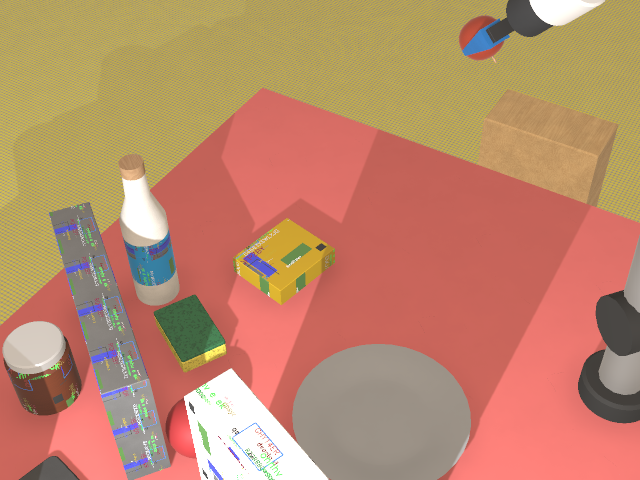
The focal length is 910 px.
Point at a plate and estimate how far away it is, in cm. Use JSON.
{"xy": [381, 415], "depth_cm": 111.5}
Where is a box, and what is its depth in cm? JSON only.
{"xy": [284, 260], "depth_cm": 126.7}
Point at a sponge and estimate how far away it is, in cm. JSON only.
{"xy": [190, 333], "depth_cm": 118.0}
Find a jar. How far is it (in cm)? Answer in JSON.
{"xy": [41, 368], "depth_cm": 106.5}
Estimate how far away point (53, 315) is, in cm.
124.3
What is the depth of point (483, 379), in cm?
115.5
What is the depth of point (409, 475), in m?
1.047
